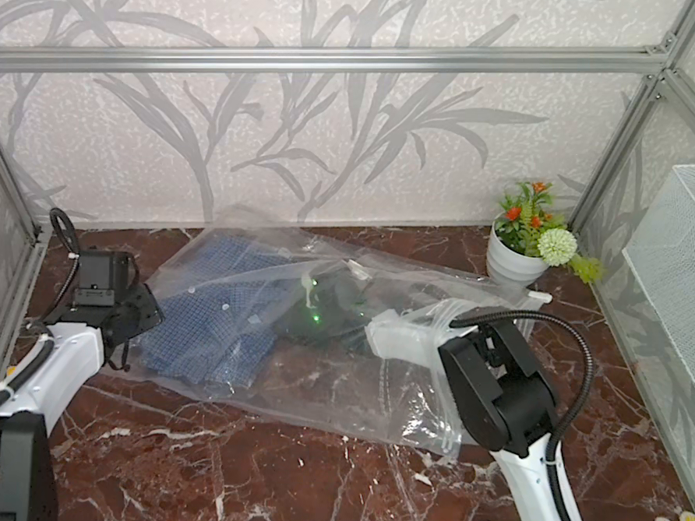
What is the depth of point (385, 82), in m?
1.01
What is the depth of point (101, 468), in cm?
89.8
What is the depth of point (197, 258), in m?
1.13
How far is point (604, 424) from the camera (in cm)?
94.6
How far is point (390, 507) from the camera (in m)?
0.86
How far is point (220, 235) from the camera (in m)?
1.19
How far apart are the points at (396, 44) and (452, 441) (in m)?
0.66
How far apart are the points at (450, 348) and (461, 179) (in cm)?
66.3
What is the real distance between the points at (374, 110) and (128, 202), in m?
0.55
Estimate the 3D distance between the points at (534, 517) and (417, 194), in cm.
72.8
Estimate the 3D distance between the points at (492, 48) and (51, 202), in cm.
90.7
